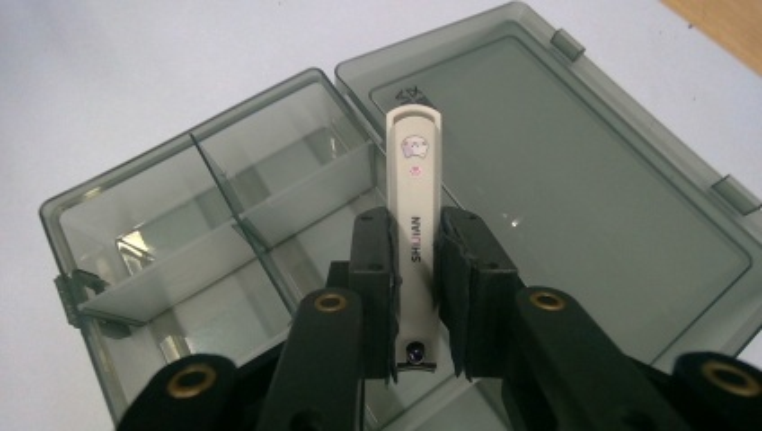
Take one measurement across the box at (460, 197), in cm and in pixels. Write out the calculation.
Actual size ~ 30.5 cm
Edges: (49, 236), (718, 174)
Size in the image = sqrt((718 - 49)**2 + (236 - 174)**2) = 672 px
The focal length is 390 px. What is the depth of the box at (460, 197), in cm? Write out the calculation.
Depth = focal length * actual size / size in the image = 390 * 30.5 / 672 = 17.7 cm
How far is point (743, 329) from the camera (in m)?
0.17
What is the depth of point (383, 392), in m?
0.17
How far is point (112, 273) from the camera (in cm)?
18.1
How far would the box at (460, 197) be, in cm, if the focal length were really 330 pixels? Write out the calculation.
Depth = focal length * actual size / size in the image = 330 * 30.5 / 672 = 15.0 cm
